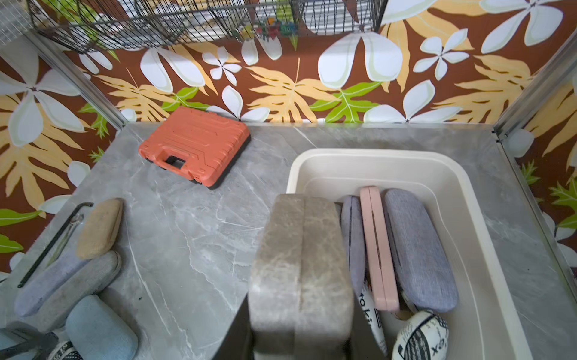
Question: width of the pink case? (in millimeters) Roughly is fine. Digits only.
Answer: 30

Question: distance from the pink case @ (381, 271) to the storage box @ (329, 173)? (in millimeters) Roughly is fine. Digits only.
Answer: 150

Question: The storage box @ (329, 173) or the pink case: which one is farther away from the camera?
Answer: storage box

